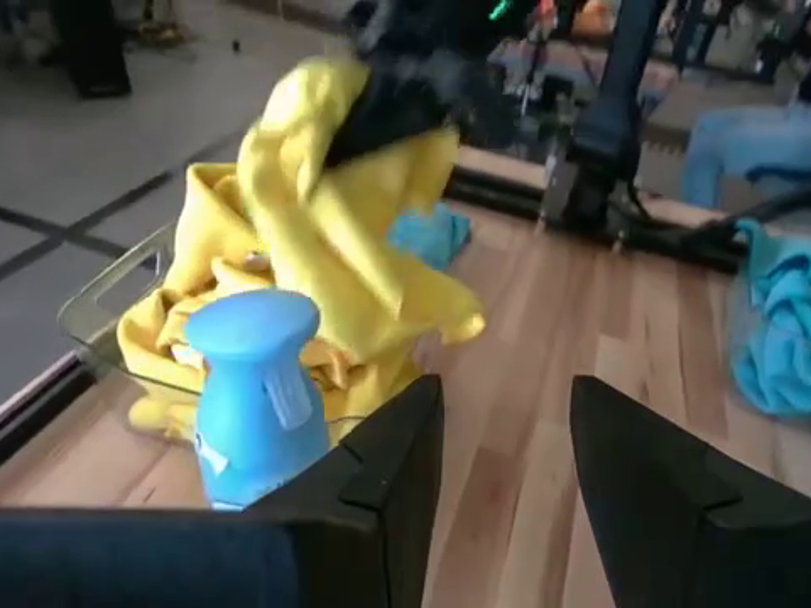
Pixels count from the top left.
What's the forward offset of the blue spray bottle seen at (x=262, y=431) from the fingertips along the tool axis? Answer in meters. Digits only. 0.088
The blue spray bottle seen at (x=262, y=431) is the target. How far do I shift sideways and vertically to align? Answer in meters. 0.089 to the left and 0.063 down
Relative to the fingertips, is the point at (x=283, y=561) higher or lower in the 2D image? lower
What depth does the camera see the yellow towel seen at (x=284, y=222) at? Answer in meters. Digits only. 0.330
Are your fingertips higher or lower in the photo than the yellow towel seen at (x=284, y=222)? lower
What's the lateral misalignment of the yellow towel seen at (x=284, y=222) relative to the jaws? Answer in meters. 0.119 to the left
